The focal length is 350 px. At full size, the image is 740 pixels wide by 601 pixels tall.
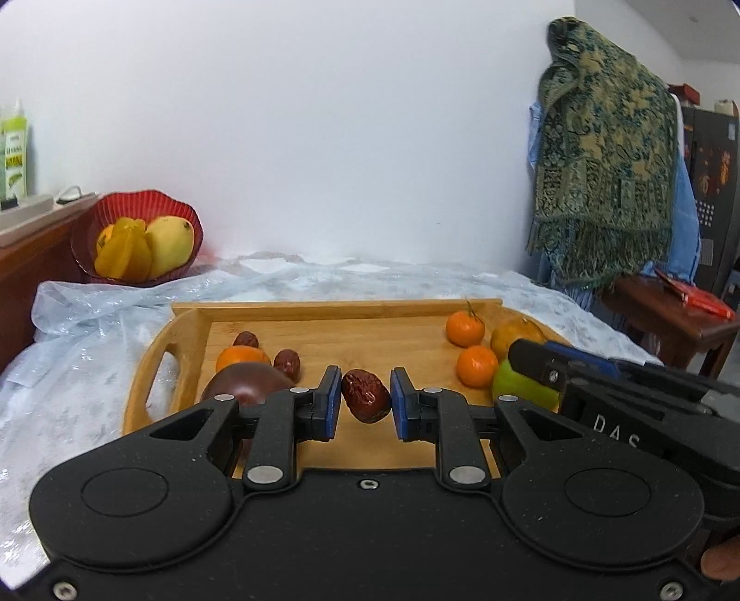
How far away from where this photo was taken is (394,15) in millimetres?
513

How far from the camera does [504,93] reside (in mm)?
629

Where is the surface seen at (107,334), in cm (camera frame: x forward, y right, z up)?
(28.5, -27.4, -4.6)

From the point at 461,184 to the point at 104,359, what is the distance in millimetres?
696

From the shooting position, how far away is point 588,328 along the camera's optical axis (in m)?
0.450

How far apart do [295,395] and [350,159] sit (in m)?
0.593

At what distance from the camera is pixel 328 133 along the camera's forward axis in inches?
23.21

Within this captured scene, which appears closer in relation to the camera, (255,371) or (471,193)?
(255,371)

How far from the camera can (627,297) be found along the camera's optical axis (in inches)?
23.69

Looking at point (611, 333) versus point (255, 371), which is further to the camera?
point (611, 333)

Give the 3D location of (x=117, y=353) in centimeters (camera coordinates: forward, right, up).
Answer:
(26.2, -23.9, -6.0)

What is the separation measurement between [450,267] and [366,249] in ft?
0.571

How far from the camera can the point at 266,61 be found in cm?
50.3

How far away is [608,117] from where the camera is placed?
1.951ft

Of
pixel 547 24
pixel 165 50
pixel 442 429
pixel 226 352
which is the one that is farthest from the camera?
pixel 547 24

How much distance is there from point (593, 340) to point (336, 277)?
39.2cm

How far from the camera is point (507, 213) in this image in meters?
0.750

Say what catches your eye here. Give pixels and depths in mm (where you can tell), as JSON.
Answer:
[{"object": "wooden stool", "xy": [671, 319]}, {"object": "tangerine", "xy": [241, 358]}, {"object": "wooden tray", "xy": [333, 328], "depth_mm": 343}, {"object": "dark purple fruit", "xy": [245, 382], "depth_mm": 181}, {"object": "green apple", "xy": [518, 389]}, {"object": "mango", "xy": [169, 245], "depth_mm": 410}]
